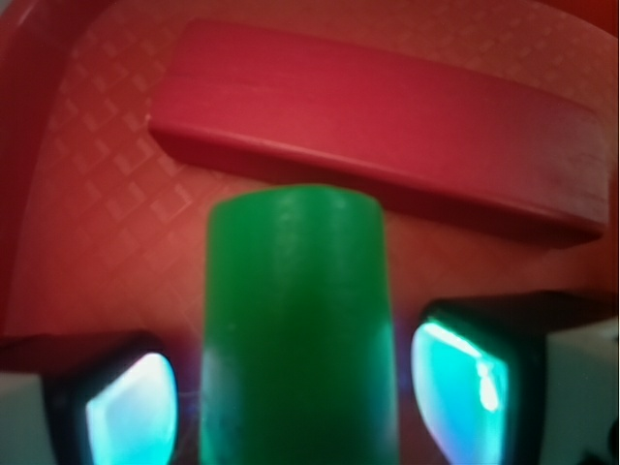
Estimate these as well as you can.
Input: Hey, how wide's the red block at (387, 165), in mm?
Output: 29 mm
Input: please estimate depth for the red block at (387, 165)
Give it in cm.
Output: 5.9 cm
